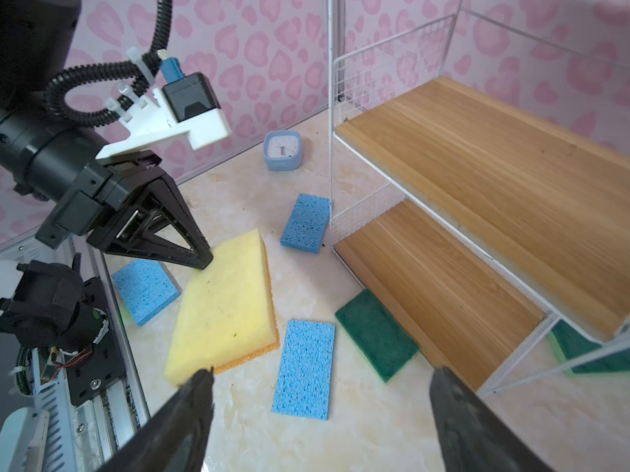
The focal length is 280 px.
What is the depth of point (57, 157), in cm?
18.9
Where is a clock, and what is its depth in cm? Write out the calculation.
Position in the image: (282, 151)
Edge pixels: (263, 150), (302, 150)
Size in the image = 302 - 263 = 39 px
True size ≈ 9.7 cm
Distance = focal length · true size / size in the image = 280 · 9.7 / 39 = 69.6 cm
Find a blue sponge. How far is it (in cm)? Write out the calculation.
Position in the image: (304, 371)
Edge pixels: (280, 365), (330, 372)
Size in the image = √((330 - 280)² + (372 - 365)²) = 50 px
True size ≈ 7.4 cm
Distance = focal length · true size / size in the image = 280 · 7.4 / 50 = 41.4 cm
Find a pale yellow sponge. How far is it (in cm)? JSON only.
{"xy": [224, 332], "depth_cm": 18.4}
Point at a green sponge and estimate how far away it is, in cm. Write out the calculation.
Position in the image: (378, 335)
Edge pixels: (359, 348), (395, 320)
Size in the image = √((395 - 359)² + (348 - 320)²) = 46 px
True size ≈ 6.7 cm
Distance = focal length · true size / size in the image = 280 · 6.7 / 46 = 40.8 cm
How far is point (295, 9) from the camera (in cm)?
67.4
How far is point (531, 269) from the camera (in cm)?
20.4
